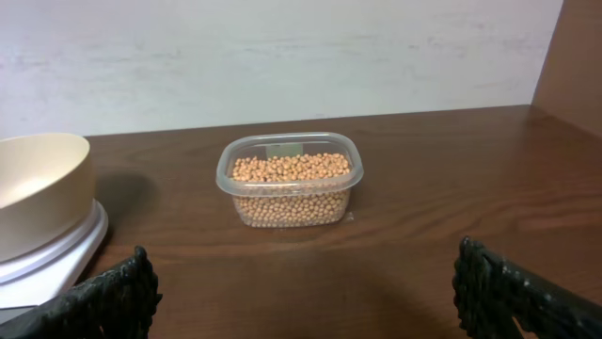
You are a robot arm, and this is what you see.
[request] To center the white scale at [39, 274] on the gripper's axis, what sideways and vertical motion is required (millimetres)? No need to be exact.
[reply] It's 241 millimetres left and 136 millimetres down.
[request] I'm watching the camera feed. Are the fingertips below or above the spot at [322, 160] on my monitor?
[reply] The fingertips appear below the spot at [322, 160] in the camera image.
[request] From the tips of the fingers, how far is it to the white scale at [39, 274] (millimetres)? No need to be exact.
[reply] The gap is 311 millimetres.
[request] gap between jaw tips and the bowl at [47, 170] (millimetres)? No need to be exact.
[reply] That's about 399 millimetres.
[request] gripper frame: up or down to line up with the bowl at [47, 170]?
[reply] You'd move down.
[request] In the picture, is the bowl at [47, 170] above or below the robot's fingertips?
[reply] In the picture, the bowl at [47, 170] is above the robot's fingertips.
